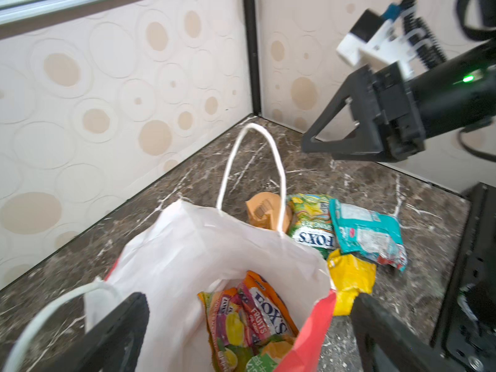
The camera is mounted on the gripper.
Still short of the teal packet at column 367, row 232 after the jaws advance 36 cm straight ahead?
Nope
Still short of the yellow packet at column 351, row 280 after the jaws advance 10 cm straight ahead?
Yep
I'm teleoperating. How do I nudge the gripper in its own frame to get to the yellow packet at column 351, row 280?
172 mm to the right, 200 mm down and 182 mm forward
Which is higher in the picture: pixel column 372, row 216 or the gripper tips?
Pixel column 372, row 216
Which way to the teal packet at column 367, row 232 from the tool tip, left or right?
Right
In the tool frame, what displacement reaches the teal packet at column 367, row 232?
237 mm to the right, 173 mm down and 266 mm forward
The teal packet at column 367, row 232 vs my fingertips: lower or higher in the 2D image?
Higher
